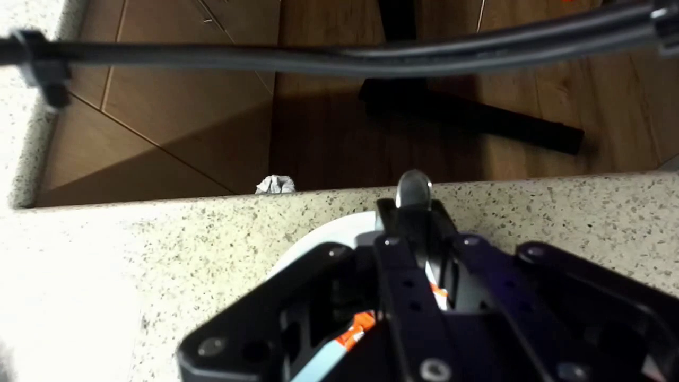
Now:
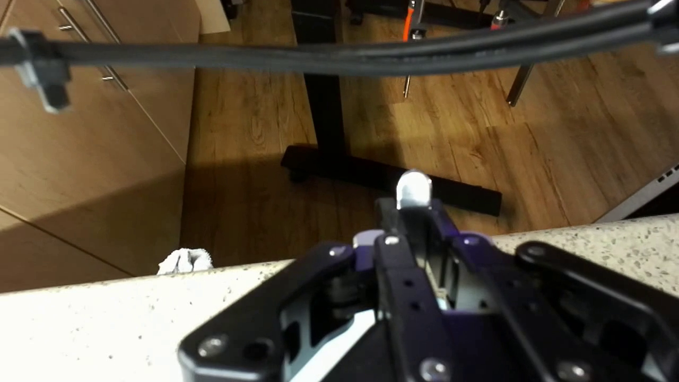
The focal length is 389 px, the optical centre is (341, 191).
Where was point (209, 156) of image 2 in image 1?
[293, 87]
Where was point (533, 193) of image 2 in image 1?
[623, 132]
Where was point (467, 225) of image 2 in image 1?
[542, 164]
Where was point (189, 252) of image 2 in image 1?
[278, 178]
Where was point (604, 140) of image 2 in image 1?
out of view
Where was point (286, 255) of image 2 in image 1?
[359, 183]
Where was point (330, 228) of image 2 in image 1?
[402, 160]
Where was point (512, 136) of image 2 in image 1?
[608, 68]
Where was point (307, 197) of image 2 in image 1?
[382, 129]
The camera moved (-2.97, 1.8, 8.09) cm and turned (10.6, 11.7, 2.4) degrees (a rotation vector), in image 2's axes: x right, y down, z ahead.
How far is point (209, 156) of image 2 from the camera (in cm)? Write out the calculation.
Match in image 1: (293, 87)
Lens distortion: small
Corrected for the turn = (293, 87) rotated by (-10.6, -11.7, -2.4) degrees = (209, 162)
Disparity in y = 162 - 156 = 6 px, too small to triangulate
Depth by eye: about 130.0 cm
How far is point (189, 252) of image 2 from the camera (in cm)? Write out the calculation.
Match in image 1: (278, 178)
Lens distortion: small
Corrected for the turn = (278, 178) rotated by (-10.6, -11.7, -2.4) degrees = (192, 257)
Disparity in y = 257 - 252 = 5 px, too small to triangulate
Depth by eye: about 34.5 cm
